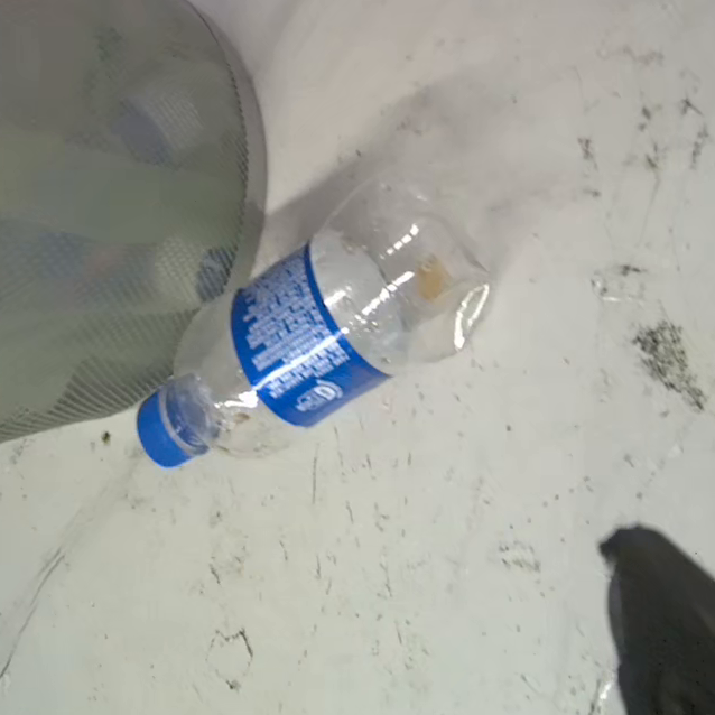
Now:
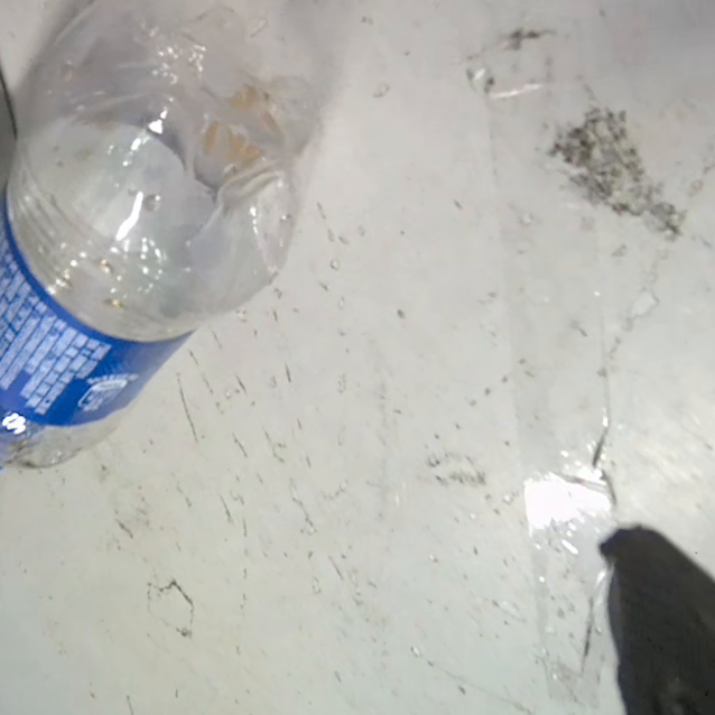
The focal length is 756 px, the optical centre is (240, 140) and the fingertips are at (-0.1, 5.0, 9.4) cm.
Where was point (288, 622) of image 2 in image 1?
[338, 682]
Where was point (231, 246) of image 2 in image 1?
[432, 333]
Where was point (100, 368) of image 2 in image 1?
[331, 373]
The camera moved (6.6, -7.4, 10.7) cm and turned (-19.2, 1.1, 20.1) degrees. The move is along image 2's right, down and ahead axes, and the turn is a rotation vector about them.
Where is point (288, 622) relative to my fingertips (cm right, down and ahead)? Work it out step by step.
In image 1: (338, 682)
Lens distortion: small
Without the rotation = (338, 682) rotated by (19.2, -1.1, -20.1) degrees = (424, 315)
Shift in y = 315 - 622 = -307 px
Pixels from centre = 315 - 140 = 175 px
Depth = (focal length * move down - pixels from centre * move ahead) / shift = (756 * (-7.4) - 175 * 10.7) / (-307) = (-5594.4 - 1872.5) / (-307) = -7466.9 / (-307) = 24.3 cm
Right of the camera ≈ 1.5 cm
Down from the camera ≈ 14.5 cm
From the fingertips = (right, down, depth) - fingertips = (1.5, 14.5, 24.3) - (-0.1, 5.0, 9.4) = (1.6, 9.5, 14.9) cm
Is that point where the fingertips would close? no
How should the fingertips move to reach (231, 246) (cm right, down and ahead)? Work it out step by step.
In image 1: (432, 333)
Lens distortion: small
Without the rotation = (432, 333) rotated by (19.2, -1.1, -20.1) degrees = (424, 7)
Shift in y = 7 - 246 = -239 px
Pixels from centre = 7 - 140 = -133 px
Depth = (focal length * move down - pixels from centre * move ahead) / shift = (756 * (-7.4) - (-133) * 10.7) / (-239) = (-5594.4 - (-1423.1)) / (-239) = -4171.3 / (-239) = 17.5 cm
Right of the camera = (x - centre x) * depth / focal length = (231 - 240) * 17.5 / 756 = -0.2 cm
Down from the camera = (y - centre y) * depth / focal length = (246 - 140) * 17.5 / 756 = 2.5 cm
From the fingertips = (right, down, depth) - fingertips = (-0.2, 2.5, 17.5) - (-0.1, 5.0, 9.4) = (-0.1, -2.5, 8.1) cm
Is that point where the fingertips would close? no
